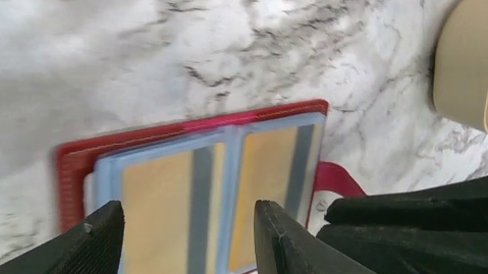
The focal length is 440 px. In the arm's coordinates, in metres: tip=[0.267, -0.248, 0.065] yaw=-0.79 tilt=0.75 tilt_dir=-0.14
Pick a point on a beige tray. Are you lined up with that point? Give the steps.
Beige tray: pixel (483, 95)
Going straight down, the gripper lands at: (127, 162)
Error right in the image: about 0.247 m
Error up in the image: about -0.009 m, ignoring height (the point only appears above the landing spot because of the viewpoint)
Image right, in the arm's axes = (cos(yaw), sin(yaw)) = (cos(-0.79), sin(-0.79)) = (0.704, -0.710)
Image up, in the arm's axes = (-sin(yaw), cos(yaw)) = (0.710, 0.704)
Move = error right * image right + error up * image up = 0.247 * (0.704, -0.710) + (-0.009) * (0.710, 0.704) = (0.167, -0.182) m
New position = tip + move = (0.267, -0.248) + (0.167, -0.182) = (0.434, -0.430) m
Length of the move = sqrt(0.167^2 + (-0.182)^2) = 0.247 m
Lined up (within 0.02 m)? 0.247 >= 0.02, so no
